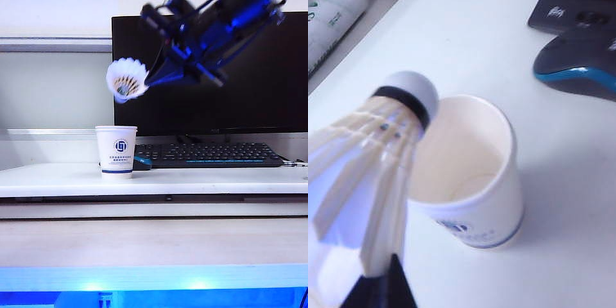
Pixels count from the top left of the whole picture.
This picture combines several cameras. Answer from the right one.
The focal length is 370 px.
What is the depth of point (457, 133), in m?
0.223
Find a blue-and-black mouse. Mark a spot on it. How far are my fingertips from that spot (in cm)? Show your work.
Where the fingertips would meet: at (388, 259), depth ~ 9.6 cm
Blue-and-black mouse: at (602, 67), depth ~ 26.7 cm
Ahead = object depth - fingertip depth = 26.7 - 9.6 = 17.1 cm
Right of the fingertips ~ 13.8 cm
Down from the fingertips ~ -7.1 cm
Straight-line distance = sqrt(ahead**2 + right**2 + down**2) = sqrt(17.1**2 + 13.8**2 + (-7.1)**2) = 23.1 cm
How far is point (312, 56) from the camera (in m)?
0.533
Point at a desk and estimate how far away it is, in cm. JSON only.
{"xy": [582, 189], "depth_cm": 25.1}
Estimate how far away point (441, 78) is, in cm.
38.1
